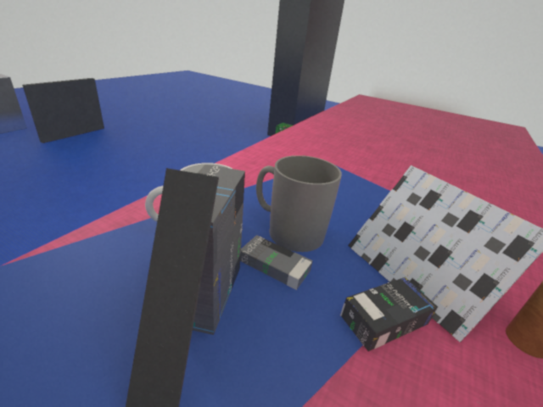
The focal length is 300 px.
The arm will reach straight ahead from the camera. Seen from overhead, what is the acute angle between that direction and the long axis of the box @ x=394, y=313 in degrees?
61
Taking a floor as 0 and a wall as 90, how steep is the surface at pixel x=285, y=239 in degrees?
87
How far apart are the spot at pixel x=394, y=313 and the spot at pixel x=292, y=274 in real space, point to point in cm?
11.8
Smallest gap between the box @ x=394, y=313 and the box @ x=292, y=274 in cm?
5.8
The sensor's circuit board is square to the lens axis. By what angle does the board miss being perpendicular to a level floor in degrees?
31
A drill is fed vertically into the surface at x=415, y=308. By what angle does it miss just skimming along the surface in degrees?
90
